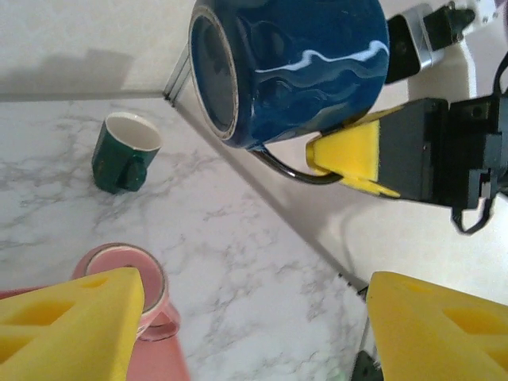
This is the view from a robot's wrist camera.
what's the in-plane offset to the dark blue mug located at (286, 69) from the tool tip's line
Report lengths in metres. 0.013 right, then 0.051 up
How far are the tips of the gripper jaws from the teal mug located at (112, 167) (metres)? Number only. 0.409
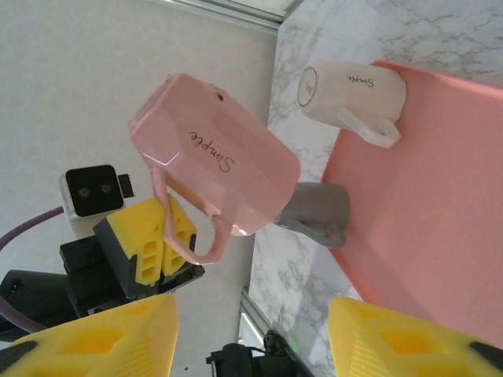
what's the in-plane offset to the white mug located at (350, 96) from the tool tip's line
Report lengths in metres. 0.107 right, then 0.025 up
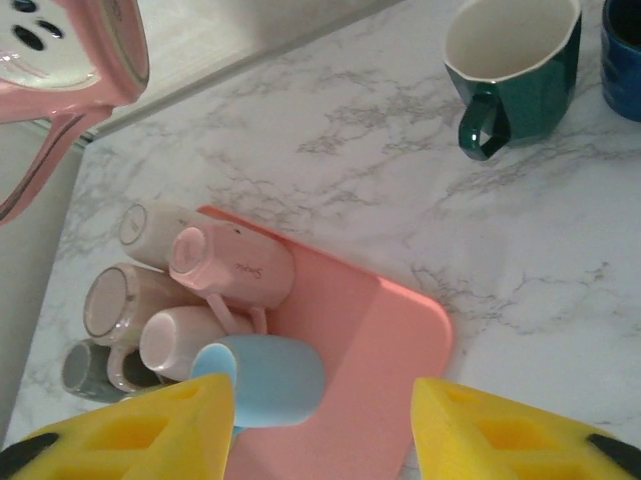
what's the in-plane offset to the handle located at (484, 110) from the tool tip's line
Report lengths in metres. 0.109 right, then 0.043 up
